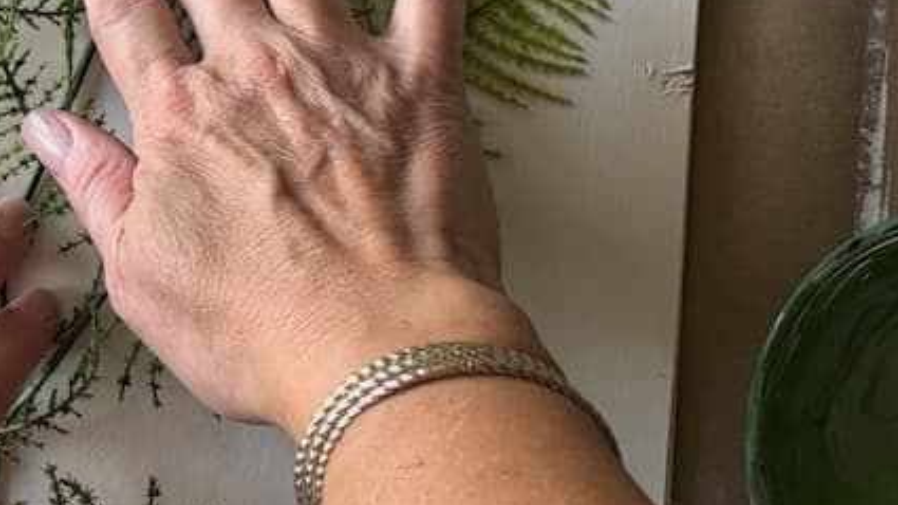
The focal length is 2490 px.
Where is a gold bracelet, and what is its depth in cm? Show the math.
Position in the image: (408, 379)
Endpoints: (294, 459), (552, 362)
Size in the image = √((552 − 294)² + (459 − 362)²) = 276 px
Physical size ≈ 6.3 cm
Depth = focal length × physical size / size in the image = 2490 × 6.3 / 276 = 56.8 cm
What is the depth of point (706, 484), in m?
0.691
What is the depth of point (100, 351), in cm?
68.9
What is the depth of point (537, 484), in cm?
53.8
